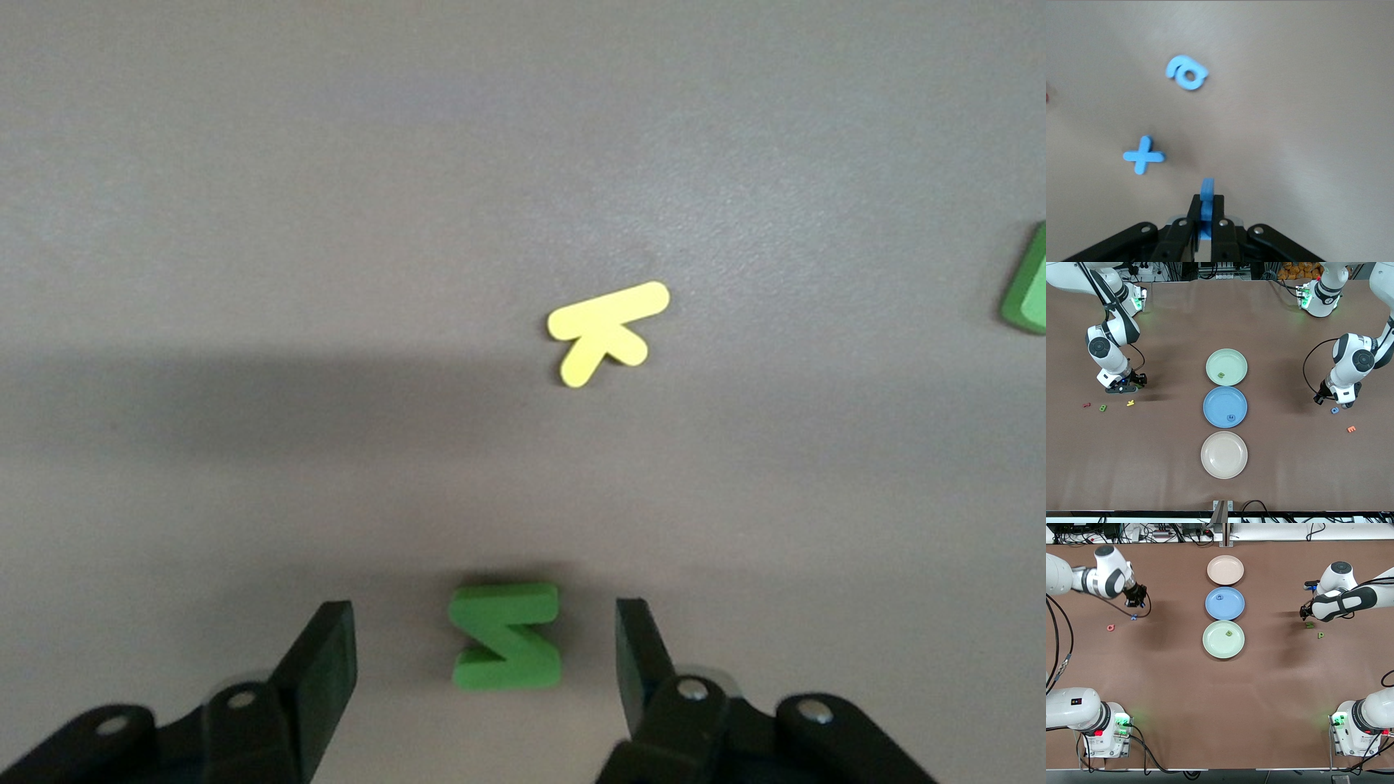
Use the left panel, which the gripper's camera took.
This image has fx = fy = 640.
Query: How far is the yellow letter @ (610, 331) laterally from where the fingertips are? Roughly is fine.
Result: Right: 3 centimetres
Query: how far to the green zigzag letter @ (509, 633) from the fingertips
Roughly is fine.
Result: 2 centimetres
